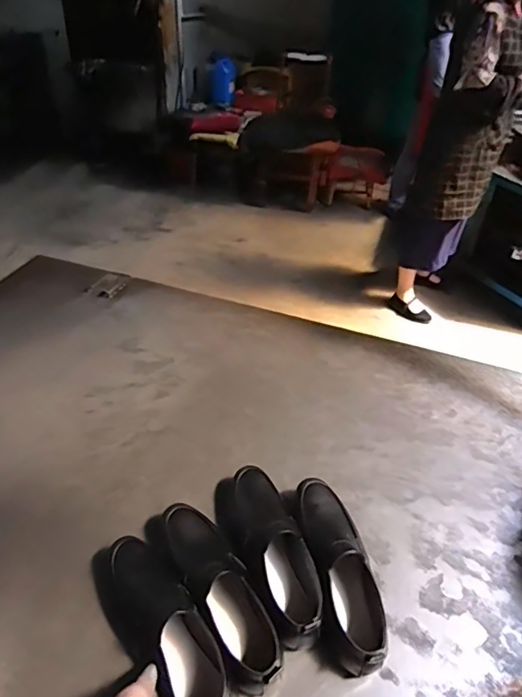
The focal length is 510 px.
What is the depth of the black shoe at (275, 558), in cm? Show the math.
Opposite edges: (227, 477), (316, 642)
Real size across the view ≈ 27.8 cm
Size in pixels = √((316 - 227)² + (642 - 477)²) = 187 px
Depth = focal length × real size / size in pixels = 510 × 27.8 / 187 = 75.8 cm
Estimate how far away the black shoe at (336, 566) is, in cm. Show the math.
Opposite edges: (317, 478), (366, 676)
Real size across the view ≈ 30.3 cm
Size in pixels = √((366 - 317)² + (676 - 478)²) = 204 px
Depth = focal length × real size / size in pixels = 510 × 30.3 / 204 = 75.8 cm
